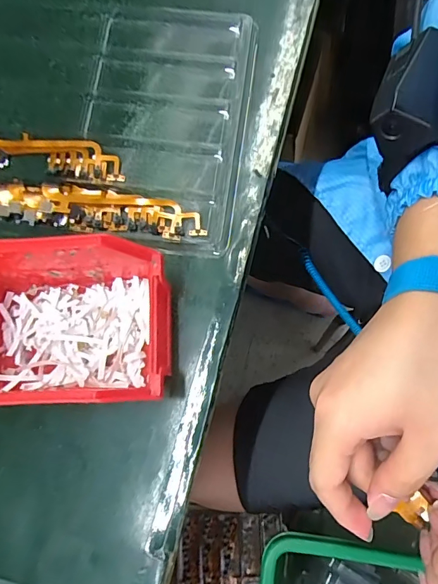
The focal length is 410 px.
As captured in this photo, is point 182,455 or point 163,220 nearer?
point 182,455

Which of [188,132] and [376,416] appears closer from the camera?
[376,416]

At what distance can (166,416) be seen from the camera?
314 mm

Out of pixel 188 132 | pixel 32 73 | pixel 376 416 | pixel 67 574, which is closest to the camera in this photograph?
pixel 376 416

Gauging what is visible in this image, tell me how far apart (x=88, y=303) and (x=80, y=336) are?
28 millimetres

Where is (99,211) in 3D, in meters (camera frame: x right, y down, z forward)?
(-0.090, -0.061, 0.365)

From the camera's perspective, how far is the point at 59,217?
1.211 ft

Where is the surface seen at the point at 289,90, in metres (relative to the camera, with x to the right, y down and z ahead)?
(0.068, -0.174, 0.374)

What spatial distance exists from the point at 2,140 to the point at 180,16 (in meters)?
0.189

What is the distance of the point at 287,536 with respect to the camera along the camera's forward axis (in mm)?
401

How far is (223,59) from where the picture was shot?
0.385m

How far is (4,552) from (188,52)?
0.422 meters

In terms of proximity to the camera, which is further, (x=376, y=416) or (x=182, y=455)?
(x=182, y=455)

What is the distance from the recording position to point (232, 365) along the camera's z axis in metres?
1.025

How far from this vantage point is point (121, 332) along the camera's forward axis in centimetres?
32.8

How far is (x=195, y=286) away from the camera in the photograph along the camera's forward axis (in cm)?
33.8

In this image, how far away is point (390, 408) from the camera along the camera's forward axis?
16.6cm

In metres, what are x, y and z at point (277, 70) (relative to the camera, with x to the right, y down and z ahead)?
(0.059, -0.194, 0.383)

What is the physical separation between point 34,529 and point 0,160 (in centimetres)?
29.9

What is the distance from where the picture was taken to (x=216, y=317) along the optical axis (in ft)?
1.075

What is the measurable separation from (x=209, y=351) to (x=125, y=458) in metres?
0.100

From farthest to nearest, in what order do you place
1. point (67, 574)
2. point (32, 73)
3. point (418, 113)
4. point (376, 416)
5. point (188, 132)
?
point (32, 73) > point (188, 132) > point (67, 574) > point (418, 113) > point (376, 416)

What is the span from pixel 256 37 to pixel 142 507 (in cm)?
40.3
